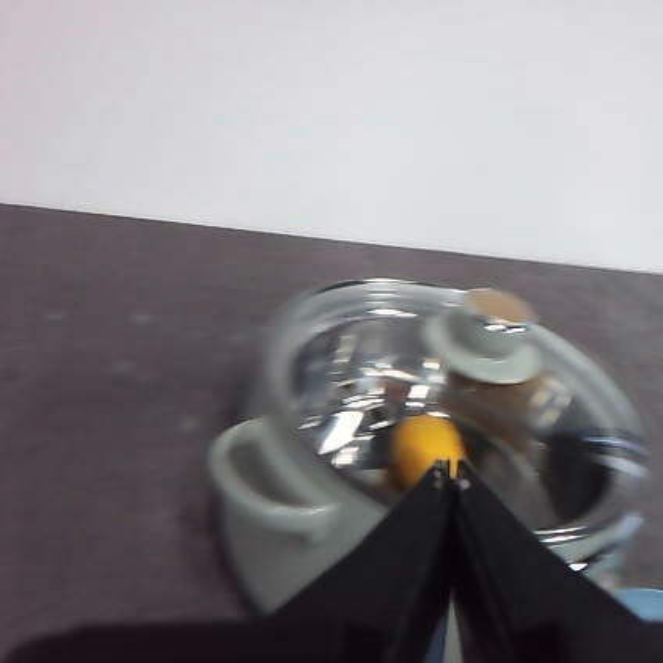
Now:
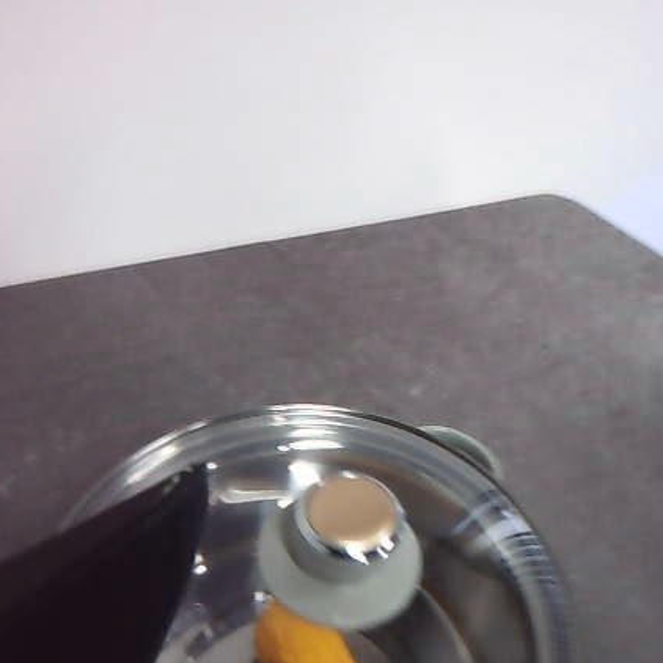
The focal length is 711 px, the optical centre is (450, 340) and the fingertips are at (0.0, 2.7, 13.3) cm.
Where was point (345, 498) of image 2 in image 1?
[496, 300]
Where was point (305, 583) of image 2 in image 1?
[455, 348]
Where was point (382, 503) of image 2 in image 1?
[521, 311]
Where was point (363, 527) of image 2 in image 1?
[506, 315]
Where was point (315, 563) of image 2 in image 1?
[467, 332]
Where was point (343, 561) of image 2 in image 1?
[486, 329]
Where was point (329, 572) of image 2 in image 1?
[474, 337]
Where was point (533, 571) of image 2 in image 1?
[627, 455]
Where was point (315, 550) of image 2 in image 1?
[470, 322]
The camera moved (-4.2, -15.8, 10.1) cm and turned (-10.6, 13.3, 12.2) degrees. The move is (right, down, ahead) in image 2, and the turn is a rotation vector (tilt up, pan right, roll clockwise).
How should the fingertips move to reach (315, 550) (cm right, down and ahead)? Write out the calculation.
Same point in image 1: (470, 322)
Lens distortion: small
Corrected for the turn = (470, 322) rotated by (10.6, -13.3, -12.2) degrees = (283, 201)
Parallax in y = 201 − 550 = -349 px
Pixels from centre = 201 − 340 = -139 px
Depth = (focal length × move down − pixels from centre × move ahead) / parallax = (711 × (-15.8) − (-139) × 10.1) / (-349) = (-11233.8 − (-1403.9)) / (-349) = -9829.9 / (-349) = 28.2 cm
Right of the camera = (x − centre x) × depth / focal length = (315 − 450) × 28.2 / 711 = -5.4 cm
Down from the camera = (y − centre y) × depth / focal length = (550 − 340) × 28.2 / 711 = 8.3 cm
From the fingertips = (right, down, depth) − fingertips = (-5.4, 8.3, 28.2) − (0.0, 2.7, 13.3) = (-5.4, 5.6, 14.9) cm
Between the fingers? no
